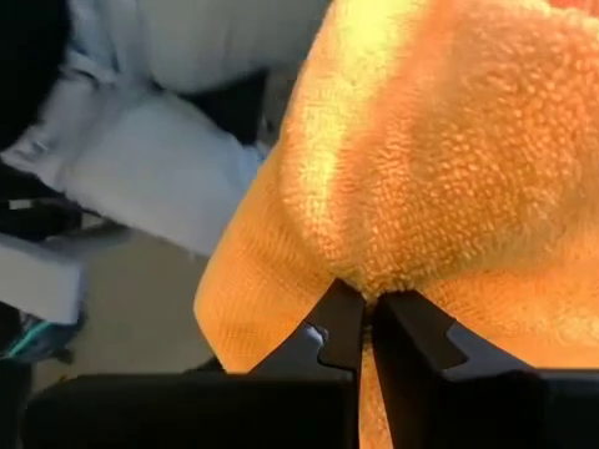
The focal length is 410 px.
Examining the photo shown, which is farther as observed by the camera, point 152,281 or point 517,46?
point 152,281

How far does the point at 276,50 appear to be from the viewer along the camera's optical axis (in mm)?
602

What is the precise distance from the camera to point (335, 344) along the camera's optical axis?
0.065 metres

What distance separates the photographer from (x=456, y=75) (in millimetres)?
96

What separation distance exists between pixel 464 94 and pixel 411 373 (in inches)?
2.57

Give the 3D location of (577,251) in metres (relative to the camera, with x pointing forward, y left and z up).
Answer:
(0.097, -0.071, -0.007)

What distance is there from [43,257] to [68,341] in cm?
131.2

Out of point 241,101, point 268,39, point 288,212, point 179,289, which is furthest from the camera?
point 179,289

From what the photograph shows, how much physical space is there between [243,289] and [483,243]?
0.063 m

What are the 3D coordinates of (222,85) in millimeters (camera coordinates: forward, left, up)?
(652, 119, 218)

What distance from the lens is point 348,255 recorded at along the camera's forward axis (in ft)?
0.306

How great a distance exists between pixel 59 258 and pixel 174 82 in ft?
1.001

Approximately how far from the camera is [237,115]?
0.674 metres

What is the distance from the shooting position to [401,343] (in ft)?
0.243

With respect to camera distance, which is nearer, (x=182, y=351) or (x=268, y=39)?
(x=268, y=39)

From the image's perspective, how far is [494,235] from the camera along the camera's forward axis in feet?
0.304

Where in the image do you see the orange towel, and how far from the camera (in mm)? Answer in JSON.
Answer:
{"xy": [367, 277], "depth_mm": 92}

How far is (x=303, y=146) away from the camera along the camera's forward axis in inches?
4.09
